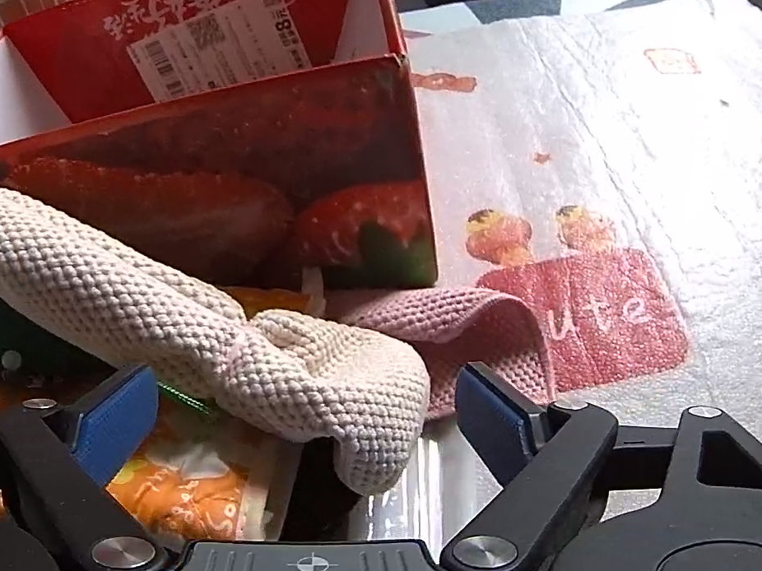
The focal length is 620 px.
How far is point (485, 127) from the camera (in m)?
0.397
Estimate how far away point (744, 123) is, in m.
0.331
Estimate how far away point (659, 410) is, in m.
0.220
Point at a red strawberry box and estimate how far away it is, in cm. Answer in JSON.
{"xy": [221, 114], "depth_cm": 24.3}
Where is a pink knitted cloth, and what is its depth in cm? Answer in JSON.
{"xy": [455, 327], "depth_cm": 24.9}
